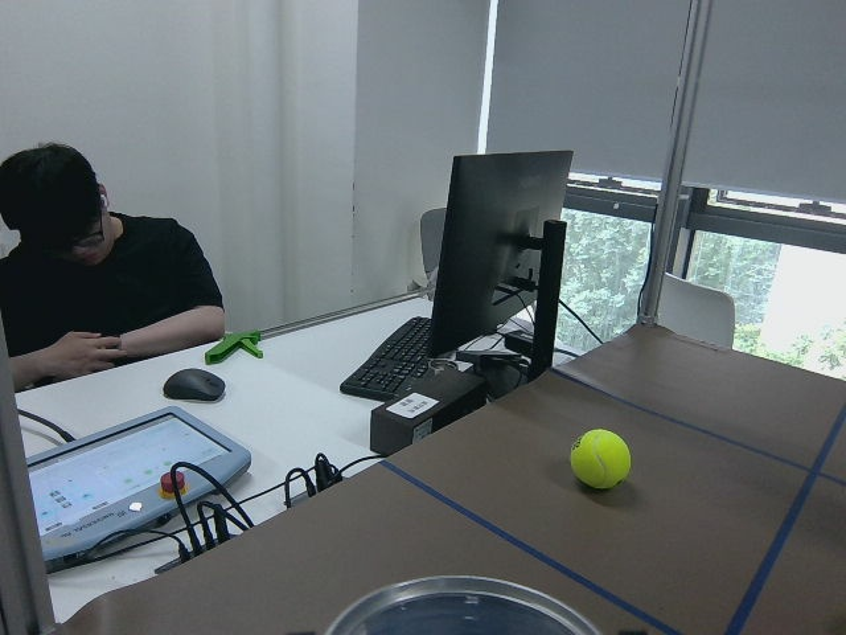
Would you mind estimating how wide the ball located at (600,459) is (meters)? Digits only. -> 0.067
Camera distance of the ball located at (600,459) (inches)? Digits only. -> 27.4
